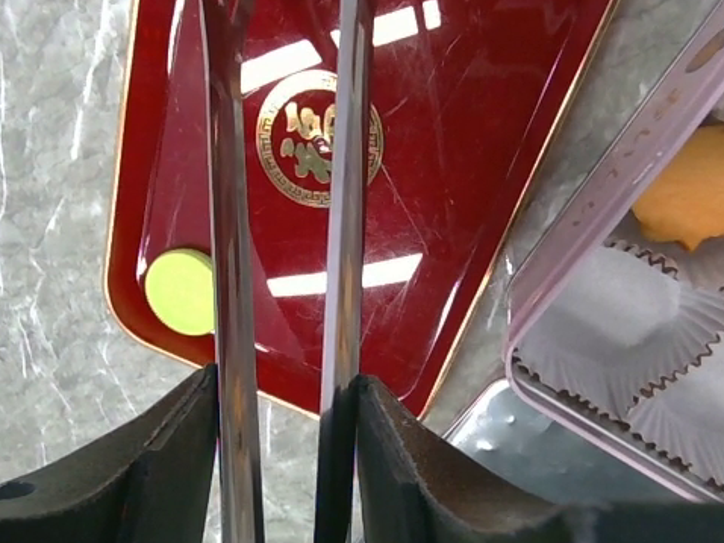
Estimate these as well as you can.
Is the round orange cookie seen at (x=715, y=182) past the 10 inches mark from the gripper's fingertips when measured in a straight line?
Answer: no
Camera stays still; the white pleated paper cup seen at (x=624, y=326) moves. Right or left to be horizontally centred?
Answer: left
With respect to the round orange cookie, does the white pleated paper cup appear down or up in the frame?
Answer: down
